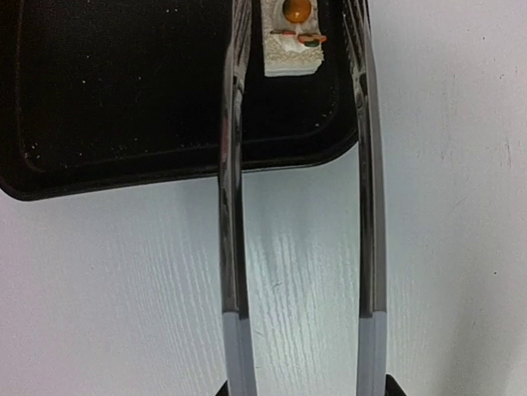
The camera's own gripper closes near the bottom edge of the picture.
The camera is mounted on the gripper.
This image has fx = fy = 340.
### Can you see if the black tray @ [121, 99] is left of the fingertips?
Yes.

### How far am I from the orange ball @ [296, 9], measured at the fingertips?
I estimate 153 mm.

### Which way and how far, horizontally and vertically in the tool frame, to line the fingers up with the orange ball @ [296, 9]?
Move the gripper 5 mm left and 112 mm up.

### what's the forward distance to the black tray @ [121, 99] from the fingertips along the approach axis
126 mm forward.

